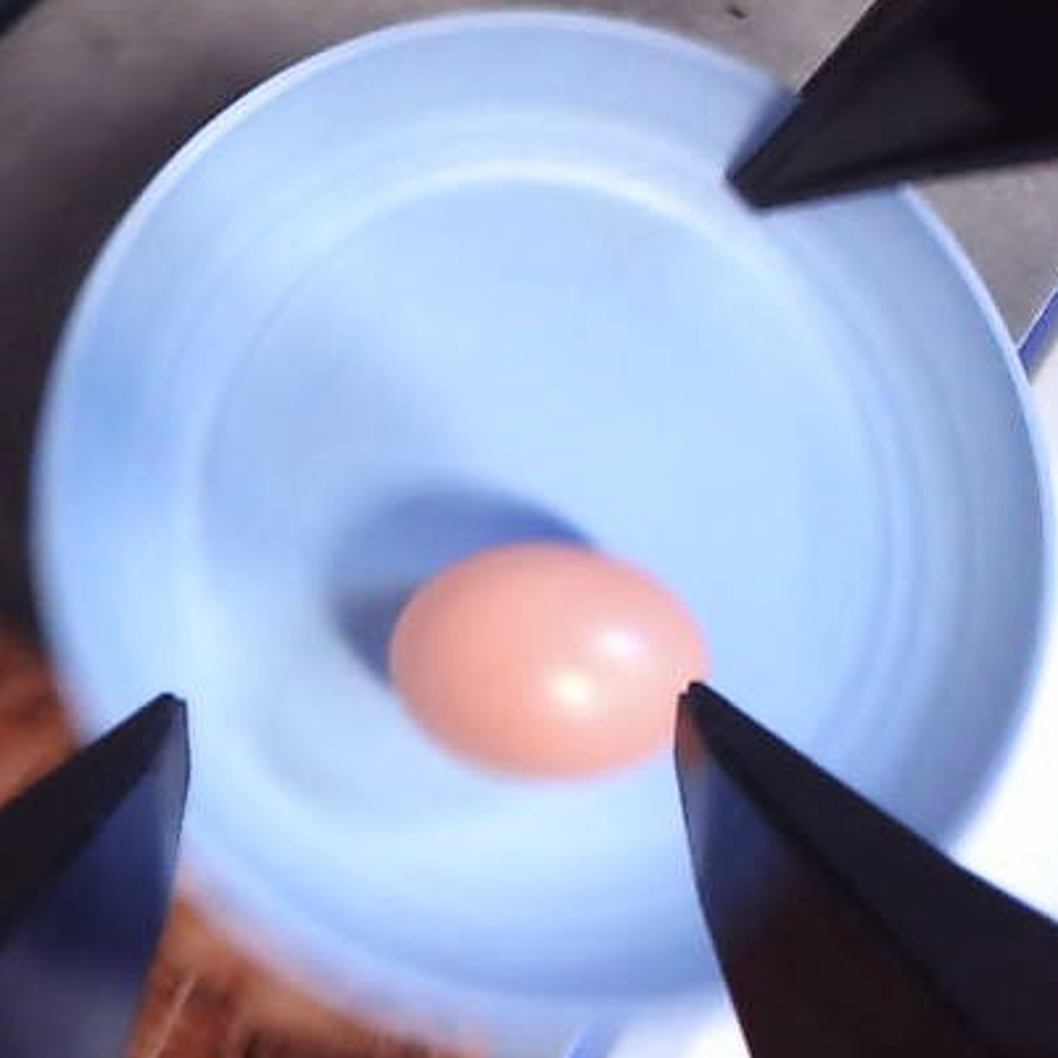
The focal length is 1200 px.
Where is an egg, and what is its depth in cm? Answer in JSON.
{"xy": [542, 658], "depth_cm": 21.5}
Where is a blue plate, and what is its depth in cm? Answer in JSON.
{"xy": [449, 302], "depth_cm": 27.3}
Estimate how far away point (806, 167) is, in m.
0.24
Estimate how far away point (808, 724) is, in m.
0.26
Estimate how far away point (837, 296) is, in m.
0.27
